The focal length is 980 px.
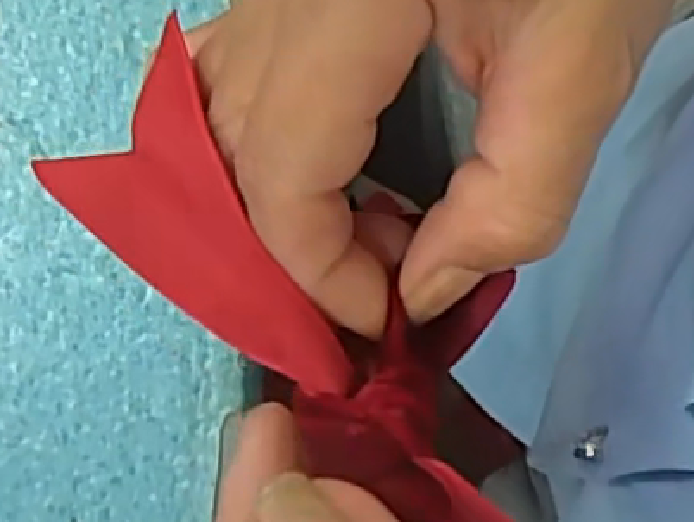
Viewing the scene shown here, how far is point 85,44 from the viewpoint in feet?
0.928

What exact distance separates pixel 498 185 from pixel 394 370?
0.038 metres

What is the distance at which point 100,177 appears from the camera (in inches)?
7.66

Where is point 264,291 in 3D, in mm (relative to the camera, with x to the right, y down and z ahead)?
(-15, 5, 175)

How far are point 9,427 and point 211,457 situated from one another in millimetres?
54

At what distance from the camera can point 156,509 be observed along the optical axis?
251 mm

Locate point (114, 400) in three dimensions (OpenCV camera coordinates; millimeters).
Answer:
(-62, 37, 257)

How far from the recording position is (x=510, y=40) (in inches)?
6.65

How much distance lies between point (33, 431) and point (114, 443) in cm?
2.2

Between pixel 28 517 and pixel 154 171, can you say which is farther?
pixel 28 517

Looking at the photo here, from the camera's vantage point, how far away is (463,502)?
175 millimetres

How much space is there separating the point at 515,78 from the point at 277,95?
0.041 m

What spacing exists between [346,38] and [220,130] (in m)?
0.037

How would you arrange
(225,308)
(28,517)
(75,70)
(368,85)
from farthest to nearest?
(75,70)
(28,517)
(225,308)
(368,85)

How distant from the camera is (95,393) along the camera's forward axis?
257 millimetres

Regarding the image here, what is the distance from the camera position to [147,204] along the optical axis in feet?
0.619

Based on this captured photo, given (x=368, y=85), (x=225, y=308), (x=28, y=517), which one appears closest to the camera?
(x=368, y=85)

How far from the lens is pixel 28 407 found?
25.6 centimetres

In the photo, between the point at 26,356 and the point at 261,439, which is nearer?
the point at 261,439

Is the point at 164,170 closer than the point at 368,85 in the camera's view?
No

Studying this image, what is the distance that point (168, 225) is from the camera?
0.186 meters

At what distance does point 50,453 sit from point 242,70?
0.129 metres

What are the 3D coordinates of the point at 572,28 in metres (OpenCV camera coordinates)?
(0.037, -0.038, 0.165)
